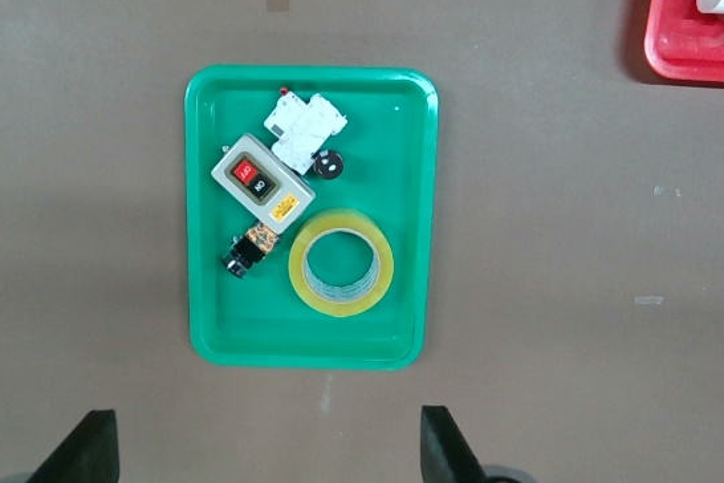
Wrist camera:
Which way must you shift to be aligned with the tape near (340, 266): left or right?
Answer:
Right, no doubt.
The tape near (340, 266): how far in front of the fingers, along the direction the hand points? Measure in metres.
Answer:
The tape near (340, 266): 0.427 m.
